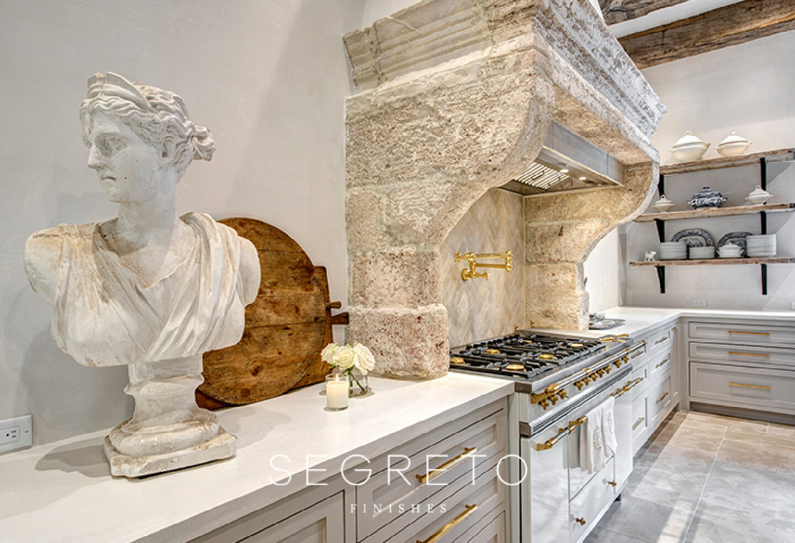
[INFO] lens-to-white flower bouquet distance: 1.56 meters
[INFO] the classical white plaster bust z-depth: 1.19 meters
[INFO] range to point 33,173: 1.27 meters
